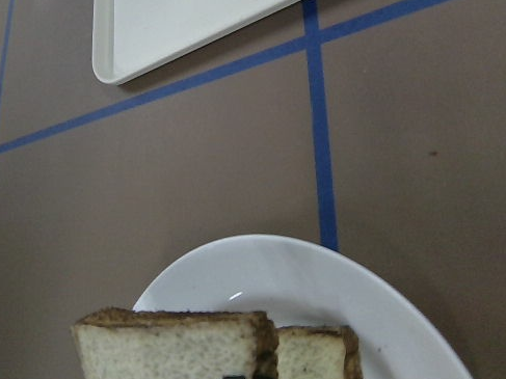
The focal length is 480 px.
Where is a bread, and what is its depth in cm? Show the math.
Position in the image: (132, 352)
Edges: (78, 351), (273, 351)
Apparent size = 273 - 78 = 195 px
Physical size ≈ 6.4 cm
Distance = focal length · physical size / apparent size = 480 · 6.4 / 195 = 15.8 cm
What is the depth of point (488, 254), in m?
0.220
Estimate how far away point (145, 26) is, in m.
0.419
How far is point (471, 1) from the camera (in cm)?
25.4
